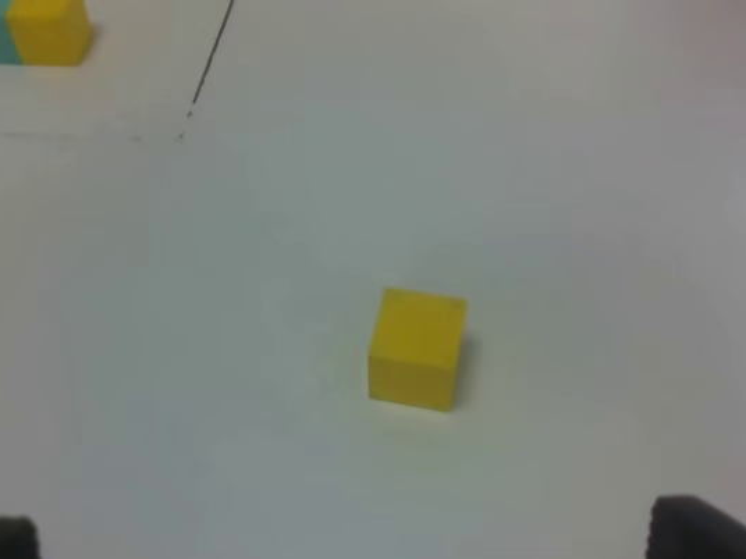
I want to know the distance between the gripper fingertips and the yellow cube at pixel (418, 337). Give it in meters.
I estimate 0.278 m.

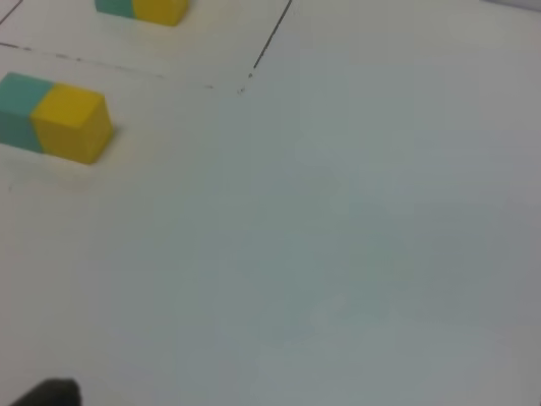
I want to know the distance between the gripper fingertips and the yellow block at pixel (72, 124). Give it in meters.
I estimate 0.319 m.

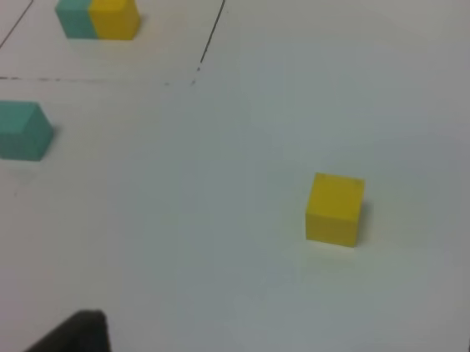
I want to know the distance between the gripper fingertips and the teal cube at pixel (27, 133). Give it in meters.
I estimate 0.420 m.

